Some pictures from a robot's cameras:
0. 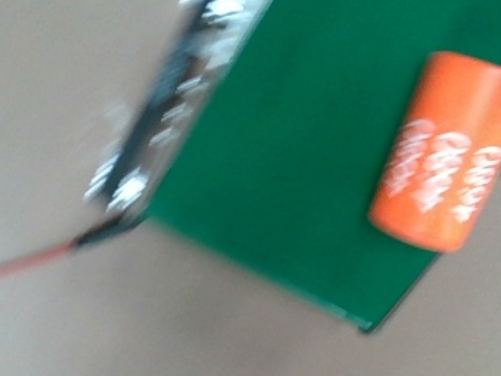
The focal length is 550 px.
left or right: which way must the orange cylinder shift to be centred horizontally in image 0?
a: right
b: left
b
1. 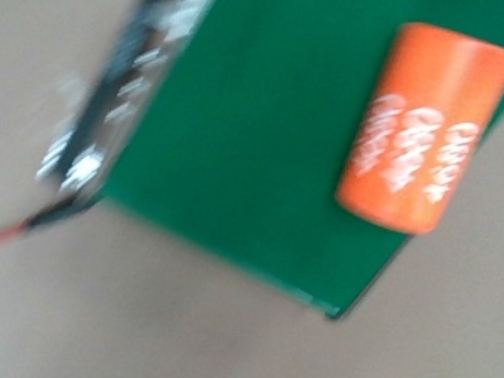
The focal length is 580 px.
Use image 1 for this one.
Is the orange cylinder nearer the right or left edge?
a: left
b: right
b
